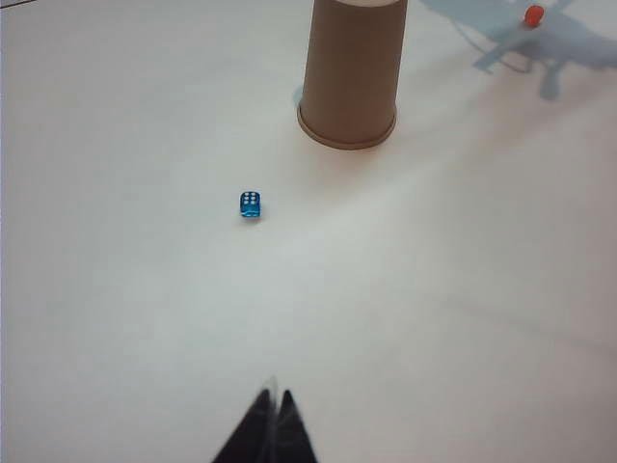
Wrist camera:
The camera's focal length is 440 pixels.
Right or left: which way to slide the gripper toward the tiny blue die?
left
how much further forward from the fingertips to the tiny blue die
approximately 17.3 cm
